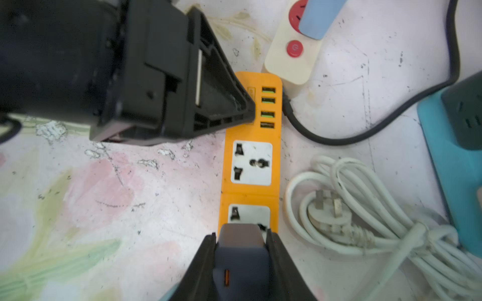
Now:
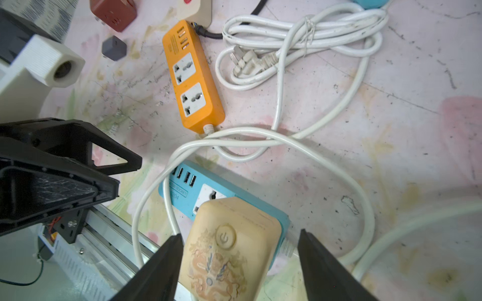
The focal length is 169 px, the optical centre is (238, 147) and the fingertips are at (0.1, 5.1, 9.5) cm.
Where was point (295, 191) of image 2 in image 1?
out of view
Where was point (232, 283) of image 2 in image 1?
out of view
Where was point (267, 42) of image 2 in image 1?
[374, 220]
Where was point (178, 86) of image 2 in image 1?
[231, 185]
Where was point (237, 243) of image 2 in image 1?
out of view
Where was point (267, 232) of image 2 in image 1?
out of view
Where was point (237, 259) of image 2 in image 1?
out of view
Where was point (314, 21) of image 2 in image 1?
[433, 240]
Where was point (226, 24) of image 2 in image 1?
[346, 164]
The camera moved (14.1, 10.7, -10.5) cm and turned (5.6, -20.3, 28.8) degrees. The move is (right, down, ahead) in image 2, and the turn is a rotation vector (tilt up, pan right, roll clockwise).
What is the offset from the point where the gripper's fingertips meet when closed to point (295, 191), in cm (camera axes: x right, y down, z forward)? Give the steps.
Same point in image 1: out of view, so can't triangulate
Depth ≈ 18.2 cm
Right of the camera ≈ 6.1 cm
Down from the camera ≈ 4.4 cm
From the fingertips = (right, down, depth) - fingertips = (6.1, 4.4, 18.2) - (0.1, 5.1, 9.5) = (6.0, -0.7, 8.7) cm
Between the fingers? no
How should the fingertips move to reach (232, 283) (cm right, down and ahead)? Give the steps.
Same point in image 1: out of view, so can't triangulate
Depth ≈ 10.3 cm
Right of the camera ≈ -0.4 cm
Down from the camera ≈ 7.7 cm
From the fingertips = (right, down, depth) - fingertips = (-0.4, 7.7, 10.3) - (0.1, 5.1, 9.5) = (-0.5, 2.6, 0.8) cm
Between the fingers? no
